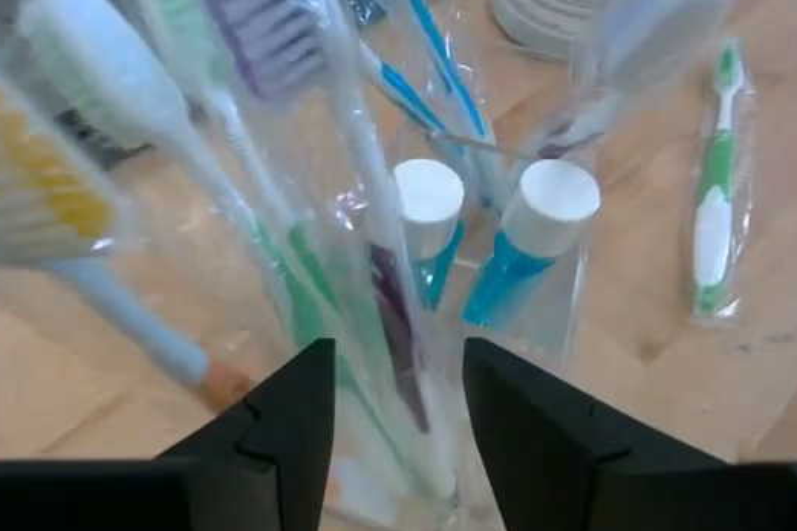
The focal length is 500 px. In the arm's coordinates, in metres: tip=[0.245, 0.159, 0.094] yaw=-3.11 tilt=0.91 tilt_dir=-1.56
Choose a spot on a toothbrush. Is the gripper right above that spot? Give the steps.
Toothbrush: at (712, 222)
Spot straight below the gripper: (371, 453)
Error right in the picture ≈ 0.163 m
Error up in the picture ≈ 0.101 m
Picture right, in the arm's axes = (cos(yaw), sin(yaw)) = (cos(-3.11), sin(-3.11)) = (-1.000, -0.032)
Picture up, in the arm's axes = (-sin(yaw), cos(yaw)) = (0.032, -1.000)
Move = error right * picture right + error up * picture up = 0.163 * (-1.000, -0.032) + 0.101 * (0.032, -1.000) = (-0.160, -0.106) m
Target = tip + move = (0.245, 0.159) + (-0.160, -0.106) = (0.085, 0.053) m
Length of the move = sqrt((-0.160)^2 + (-0.106)^2) = 0.192 m
Lined up (within 0.02 m)? 0.192 >= 0.02, so no
